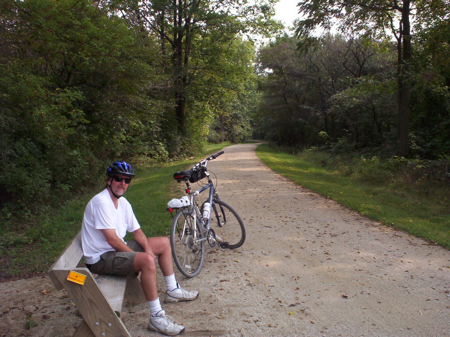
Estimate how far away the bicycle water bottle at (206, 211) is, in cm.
529.5
